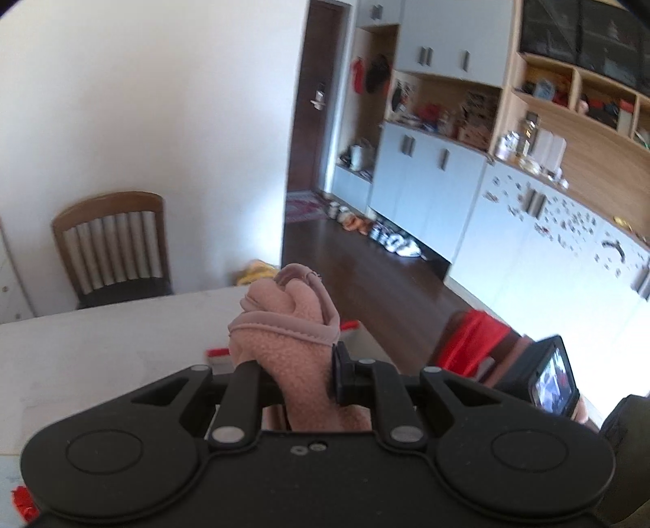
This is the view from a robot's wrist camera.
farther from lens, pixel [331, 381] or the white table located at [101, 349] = the white table located at [101, 349]
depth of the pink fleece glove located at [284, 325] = 0.11m
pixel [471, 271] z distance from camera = 1.81m
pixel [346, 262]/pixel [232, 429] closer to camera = pixel [232, 429]
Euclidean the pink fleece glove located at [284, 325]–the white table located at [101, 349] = 0.46m
